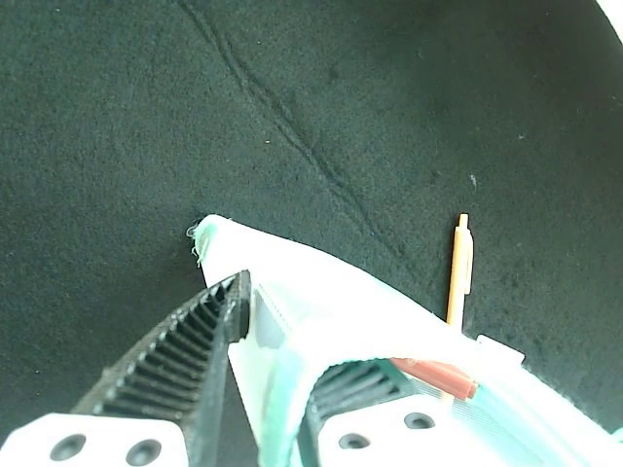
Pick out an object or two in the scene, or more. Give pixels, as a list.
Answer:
- yellow pen (459, 268)

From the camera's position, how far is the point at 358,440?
7.7 centimetres

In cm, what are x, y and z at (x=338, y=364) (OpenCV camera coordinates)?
(0.6, 3.0, 9.8)

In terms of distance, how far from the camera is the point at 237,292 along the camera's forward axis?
0.135 metres

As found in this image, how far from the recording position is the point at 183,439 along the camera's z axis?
2.99 inches

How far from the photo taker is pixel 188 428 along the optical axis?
80 millimetres

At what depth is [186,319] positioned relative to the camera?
0.112m

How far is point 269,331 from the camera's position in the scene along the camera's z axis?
12.2 centimetres

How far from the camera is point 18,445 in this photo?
71mm

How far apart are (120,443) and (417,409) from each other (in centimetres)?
5.2

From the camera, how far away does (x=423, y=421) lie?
8.3 centimetres

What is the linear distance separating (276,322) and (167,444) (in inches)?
1.87

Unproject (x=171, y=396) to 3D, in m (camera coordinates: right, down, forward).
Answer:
(-0.028, 0.033, 0.089)
